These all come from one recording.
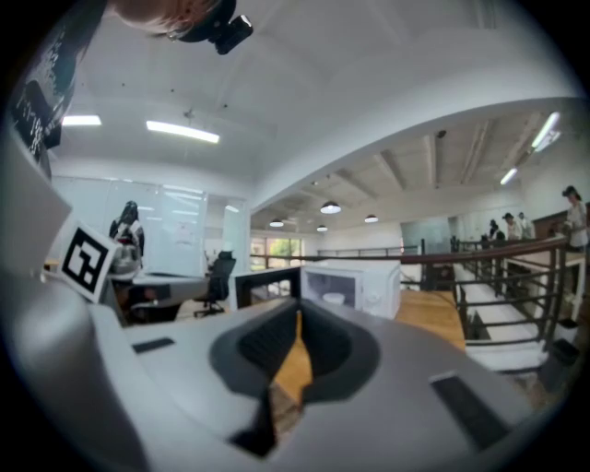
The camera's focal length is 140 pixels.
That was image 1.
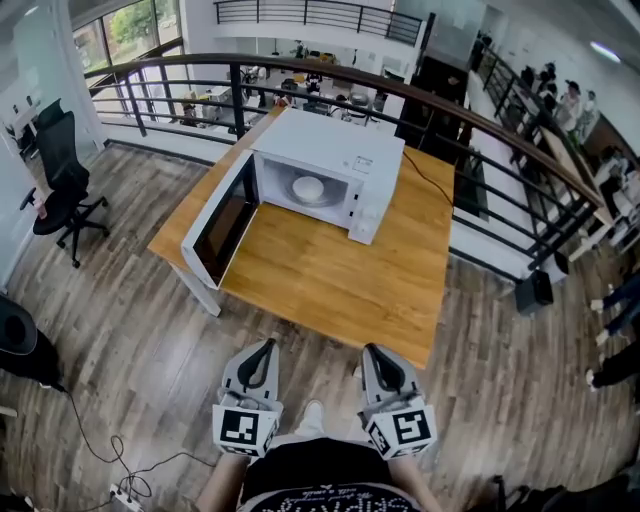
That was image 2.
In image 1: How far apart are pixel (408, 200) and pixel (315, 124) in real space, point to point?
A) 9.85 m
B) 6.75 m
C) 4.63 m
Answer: C
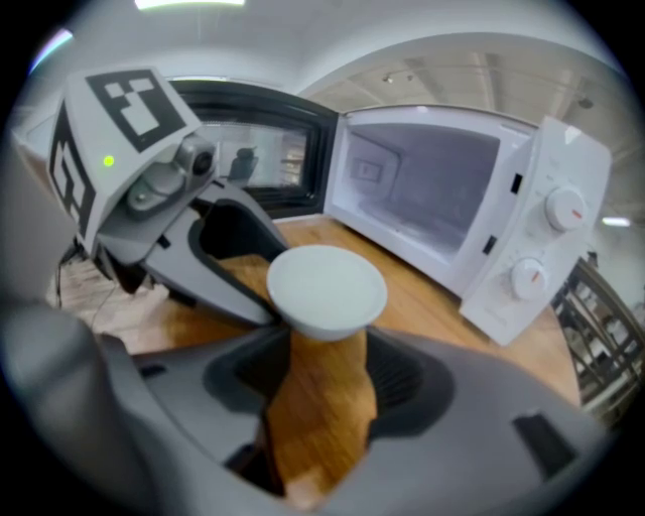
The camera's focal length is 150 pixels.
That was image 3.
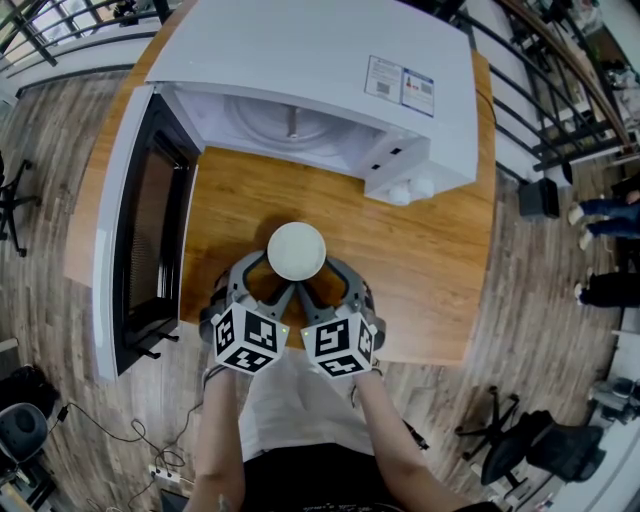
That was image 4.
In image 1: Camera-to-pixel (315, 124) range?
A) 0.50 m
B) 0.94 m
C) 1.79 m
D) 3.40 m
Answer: C
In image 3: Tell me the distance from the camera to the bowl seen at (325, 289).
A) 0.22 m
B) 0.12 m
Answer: B
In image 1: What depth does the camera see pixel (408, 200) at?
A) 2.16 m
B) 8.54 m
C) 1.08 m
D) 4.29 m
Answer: D
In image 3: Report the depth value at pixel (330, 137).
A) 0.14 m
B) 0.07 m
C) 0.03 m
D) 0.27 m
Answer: D
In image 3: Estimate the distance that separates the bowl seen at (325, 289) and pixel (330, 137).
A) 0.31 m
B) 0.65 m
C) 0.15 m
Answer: A
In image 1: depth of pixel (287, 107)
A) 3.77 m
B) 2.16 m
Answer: B
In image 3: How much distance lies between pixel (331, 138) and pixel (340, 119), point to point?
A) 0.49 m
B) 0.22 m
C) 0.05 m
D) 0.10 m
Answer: C
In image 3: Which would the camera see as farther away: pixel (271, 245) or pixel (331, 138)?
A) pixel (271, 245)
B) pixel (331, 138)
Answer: B
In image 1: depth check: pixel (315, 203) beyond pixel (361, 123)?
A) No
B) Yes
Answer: B
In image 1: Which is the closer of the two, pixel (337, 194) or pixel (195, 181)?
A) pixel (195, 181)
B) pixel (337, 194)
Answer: A
